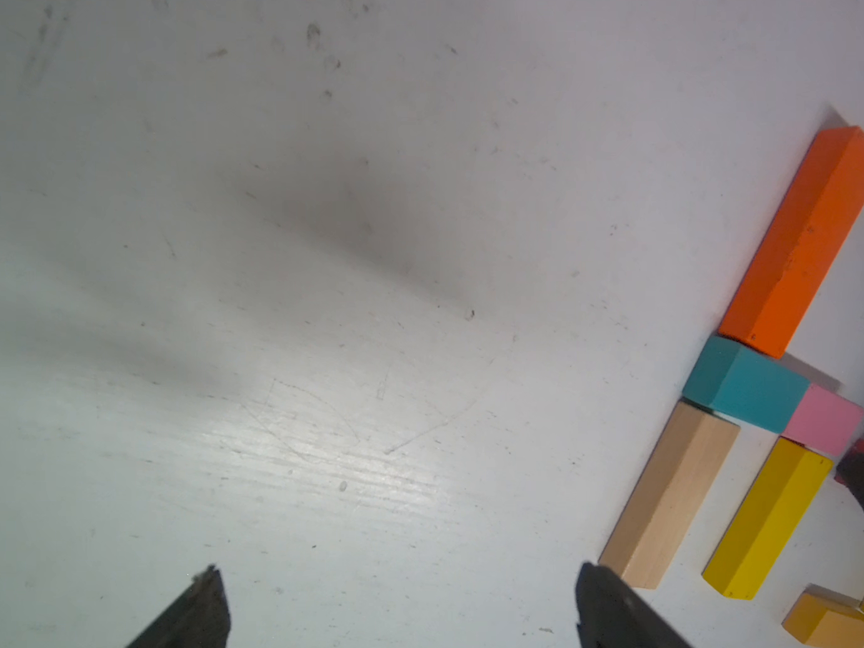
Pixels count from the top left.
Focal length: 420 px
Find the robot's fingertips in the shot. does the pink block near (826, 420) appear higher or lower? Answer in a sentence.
In the shot, the pink block near (826, 420) appears higher than the robot's fingertips.
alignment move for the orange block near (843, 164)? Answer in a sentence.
Correction is 17.3 cm to the right and 7.5 cm up.
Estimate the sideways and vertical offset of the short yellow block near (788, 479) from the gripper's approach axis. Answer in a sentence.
To line the gripper up with the short yellow block near (788, 479) in its own frame, it should move 20.3 cm to the right and 7.1 cm down.
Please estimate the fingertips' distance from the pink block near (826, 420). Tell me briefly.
24.7 cm from the fingertips.
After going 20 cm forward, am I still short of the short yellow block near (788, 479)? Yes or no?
no
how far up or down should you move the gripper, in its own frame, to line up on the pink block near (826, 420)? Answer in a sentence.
For the arm to point straight at the pink block near (826, 420), its up/down shift in the gripper frame is 3.9 cm down.
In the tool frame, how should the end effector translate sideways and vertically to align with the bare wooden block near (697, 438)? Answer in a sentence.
To line the gripper up with the bare wooden block near (697, 438) in its own frame, it should move 12.9 cm to the right and 3.0 cm down.
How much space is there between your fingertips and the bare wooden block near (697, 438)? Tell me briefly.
Close to 16.0 cm.
